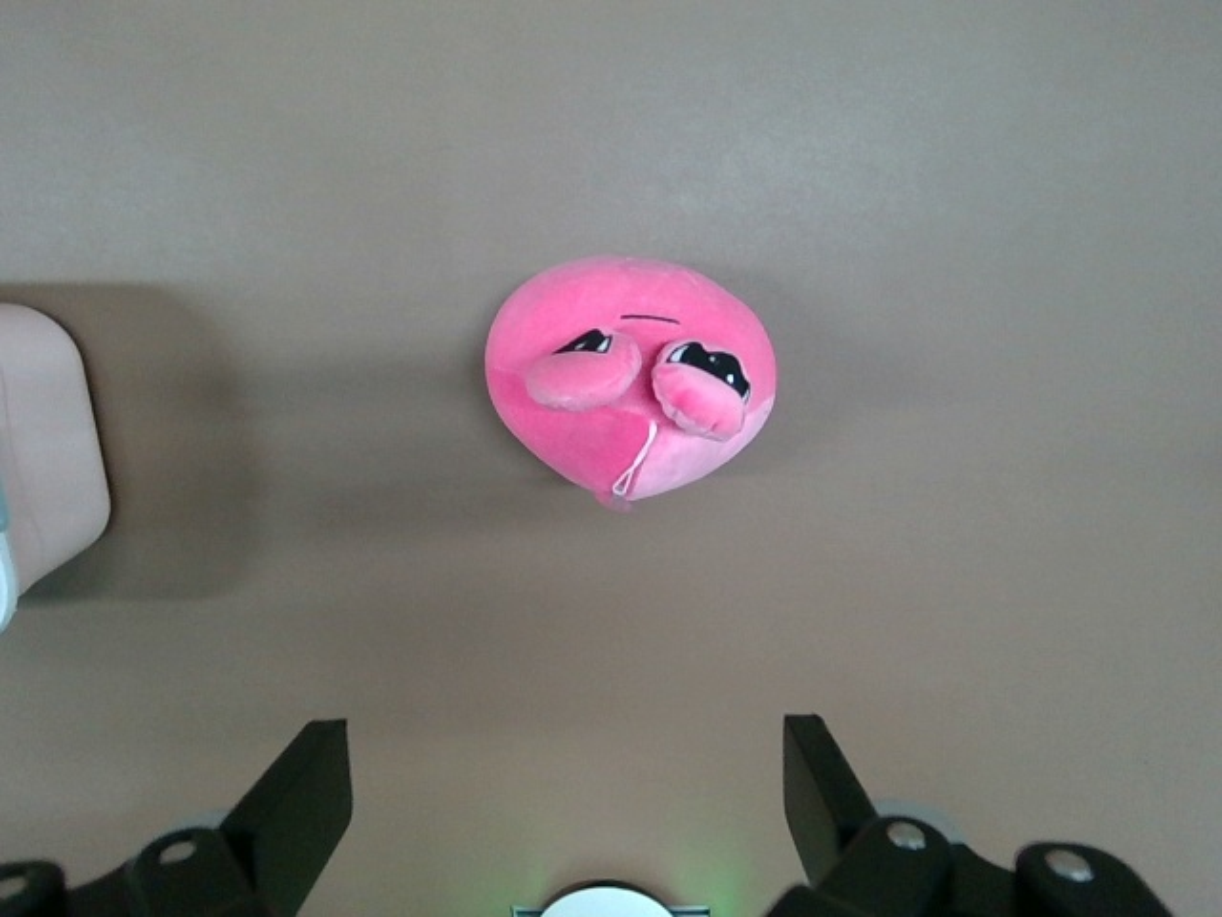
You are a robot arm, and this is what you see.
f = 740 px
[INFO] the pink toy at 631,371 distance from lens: 37.2 cm.
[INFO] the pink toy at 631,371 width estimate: 16.2 cm.
